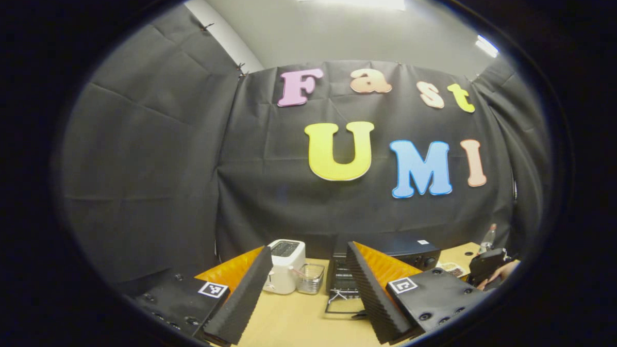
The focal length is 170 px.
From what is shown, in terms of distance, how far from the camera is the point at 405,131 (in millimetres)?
752

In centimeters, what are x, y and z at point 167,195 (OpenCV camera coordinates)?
(-59.2, 10.8, 50.2)

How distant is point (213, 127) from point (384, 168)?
956 millimetres

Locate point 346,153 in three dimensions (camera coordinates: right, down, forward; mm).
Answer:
(186, -109, 793)

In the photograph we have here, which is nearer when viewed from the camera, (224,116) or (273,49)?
(224,116)

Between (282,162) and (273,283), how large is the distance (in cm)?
63.1

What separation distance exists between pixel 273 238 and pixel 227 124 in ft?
2.752

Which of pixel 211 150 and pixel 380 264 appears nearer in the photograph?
pixel 380 264

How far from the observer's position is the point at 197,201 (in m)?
0.651

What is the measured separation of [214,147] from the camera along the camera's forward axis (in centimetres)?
80.0

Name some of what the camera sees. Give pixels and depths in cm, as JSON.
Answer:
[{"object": "black electric oven", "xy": [401, 249], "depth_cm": 40.5}]

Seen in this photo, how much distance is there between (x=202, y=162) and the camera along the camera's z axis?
2.338 ft

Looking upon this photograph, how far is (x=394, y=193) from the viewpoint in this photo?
70.9cm

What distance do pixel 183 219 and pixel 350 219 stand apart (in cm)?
77.7

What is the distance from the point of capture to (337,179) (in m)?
0.753

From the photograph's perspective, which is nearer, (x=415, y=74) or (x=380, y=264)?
(x=380, y=264)

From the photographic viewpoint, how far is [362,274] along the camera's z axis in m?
0.090

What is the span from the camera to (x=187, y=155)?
626 millimetres
